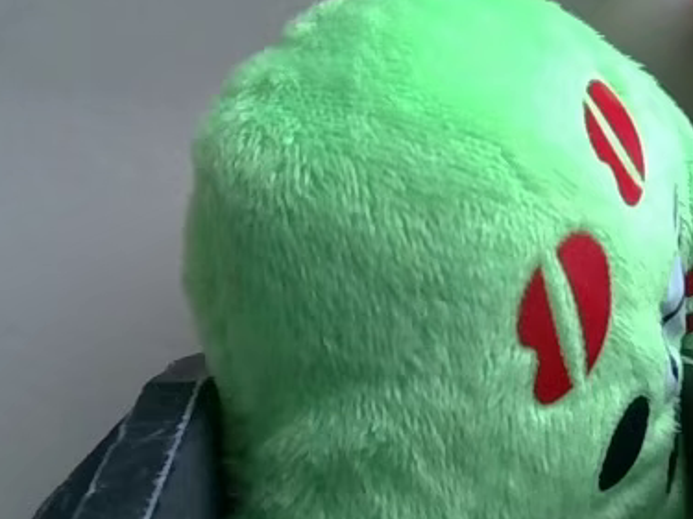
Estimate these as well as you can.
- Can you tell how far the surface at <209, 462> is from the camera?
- That's 7.9 cm.
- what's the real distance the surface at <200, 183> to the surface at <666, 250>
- approx 5.4 cm
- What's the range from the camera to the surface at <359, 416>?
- 7.1 cm, roughly.
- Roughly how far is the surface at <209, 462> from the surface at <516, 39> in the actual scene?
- Around 6.0 cm.
